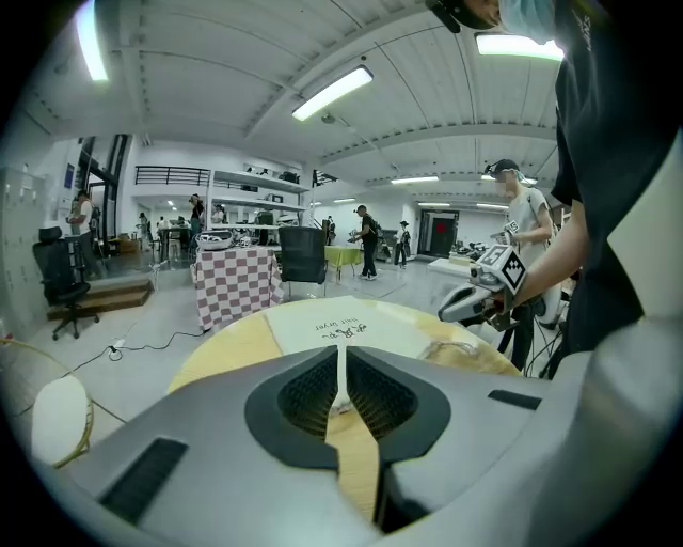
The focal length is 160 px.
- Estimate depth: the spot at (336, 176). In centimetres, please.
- Maybe 419.0 centimetres.
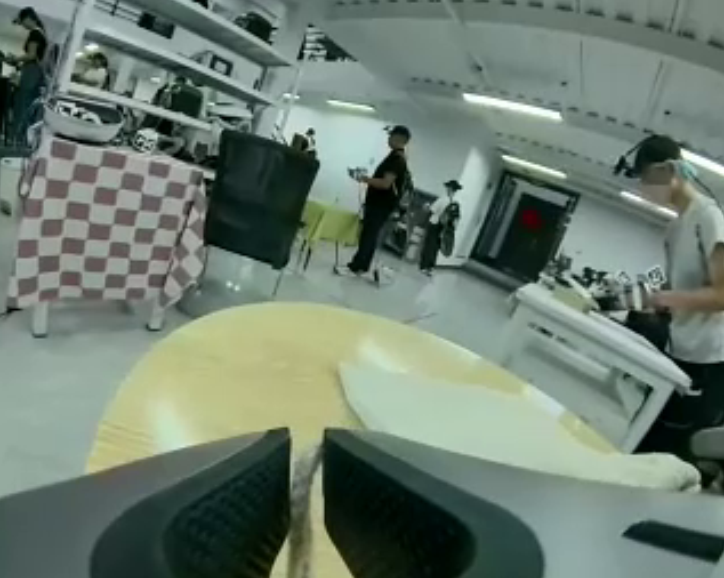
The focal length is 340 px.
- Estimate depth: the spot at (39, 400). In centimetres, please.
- Maybe 79.7 centimetres.
